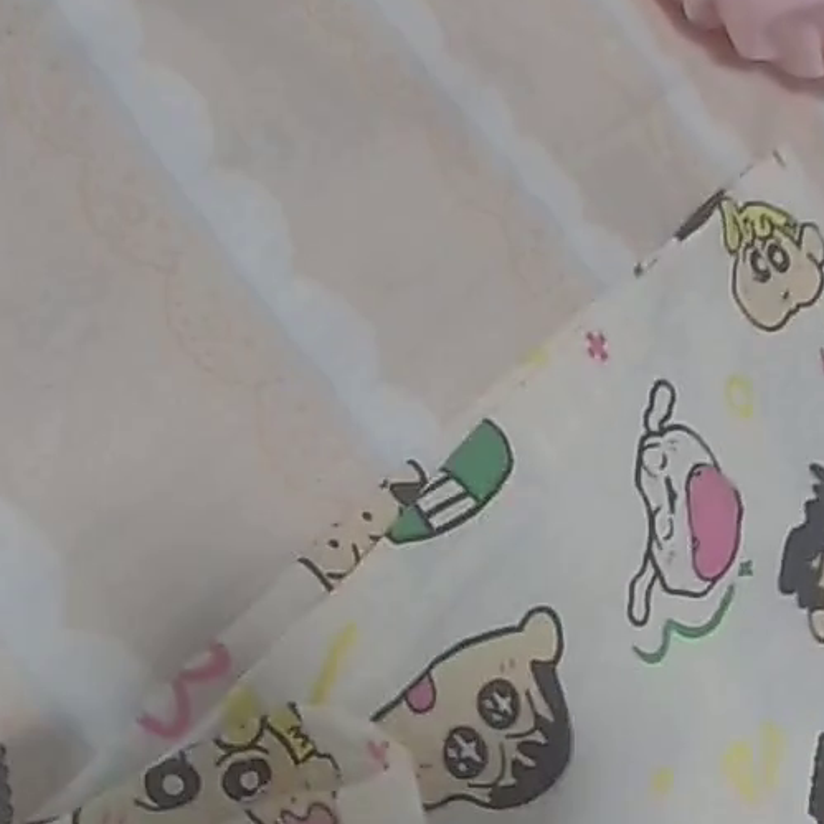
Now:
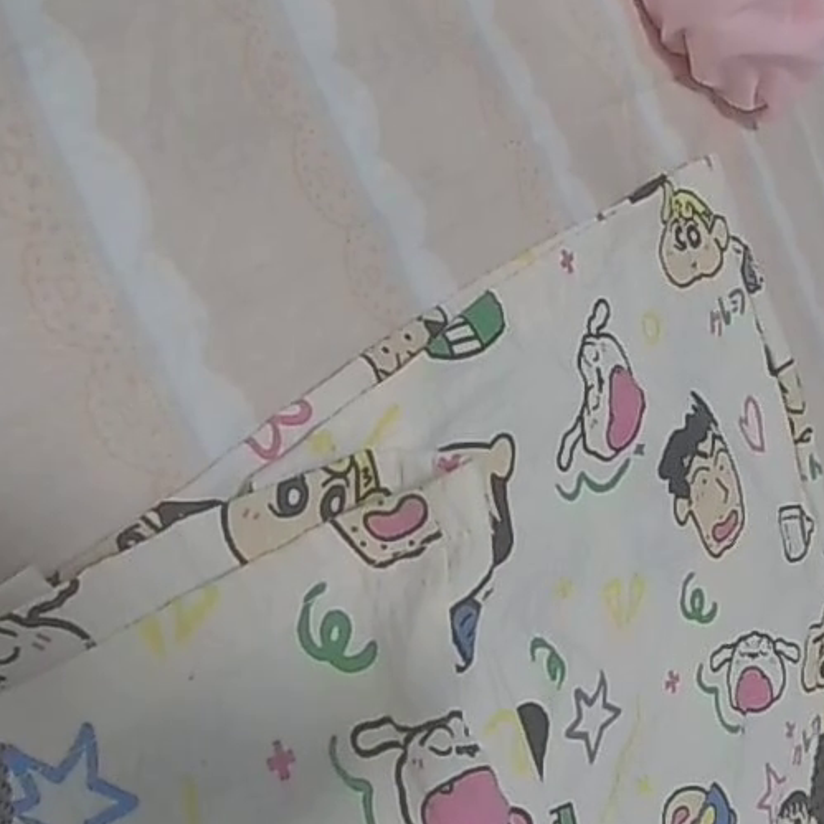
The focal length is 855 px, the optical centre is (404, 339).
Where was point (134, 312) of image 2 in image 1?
out of view
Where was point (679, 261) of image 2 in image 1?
[763, 298]
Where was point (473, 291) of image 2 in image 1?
[461, 424]
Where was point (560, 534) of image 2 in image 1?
[645, 711]
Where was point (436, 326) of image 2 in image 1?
[408, 490]
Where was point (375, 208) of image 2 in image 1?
[297, 349]
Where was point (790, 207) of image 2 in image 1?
out of view
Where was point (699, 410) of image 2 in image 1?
out of view
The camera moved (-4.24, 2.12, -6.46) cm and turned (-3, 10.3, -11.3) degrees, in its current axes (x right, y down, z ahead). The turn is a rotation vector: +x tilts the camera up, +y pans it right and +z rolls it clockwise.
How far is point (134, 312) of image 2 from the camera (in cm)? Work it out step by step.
In image 1: out of view, so can't triangulate
Estimated depth ≈ 17.7 cm
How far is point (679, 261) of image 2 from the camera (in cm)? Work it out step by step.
In image 1: (763, 298)
Lens distortion: too large to triangulate
Estimated depth ≈ 31.2 cm
